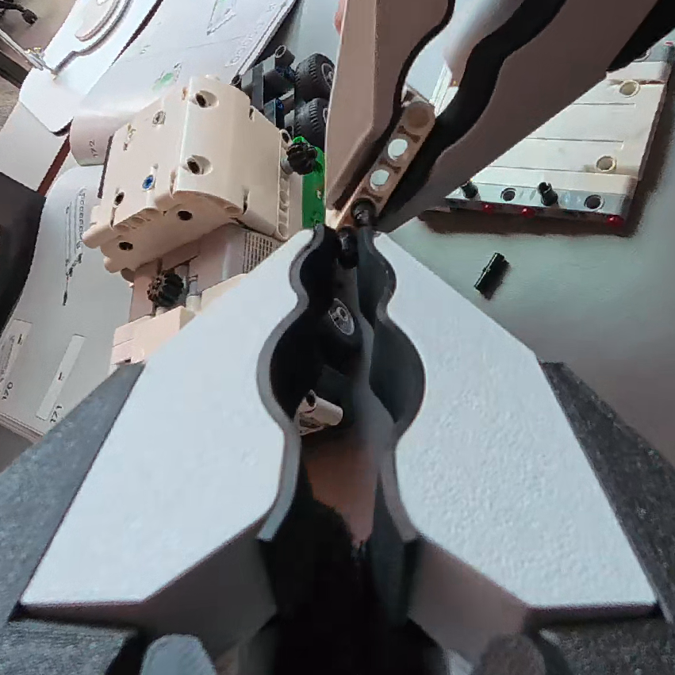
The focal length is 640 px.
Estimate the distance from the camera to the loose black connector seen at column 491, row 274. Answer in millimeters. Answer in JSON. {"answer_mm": 245}
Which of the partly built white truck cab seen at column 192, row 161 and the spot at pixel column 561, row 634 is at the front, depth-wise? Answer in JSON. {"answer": "spot at pixel column 561, row 634"}
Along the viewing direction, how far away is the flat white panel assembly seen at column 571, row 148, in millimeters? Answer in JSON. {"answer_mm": 235}
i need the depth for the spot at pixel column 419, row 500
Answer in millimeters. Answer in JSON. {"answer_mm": 76}
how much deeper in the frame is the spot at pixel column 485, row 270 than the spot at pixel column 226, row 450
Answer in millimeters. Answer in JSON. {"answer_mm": 161}
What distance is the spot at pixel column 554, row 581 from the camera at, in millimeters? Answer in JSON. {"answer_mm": 67}
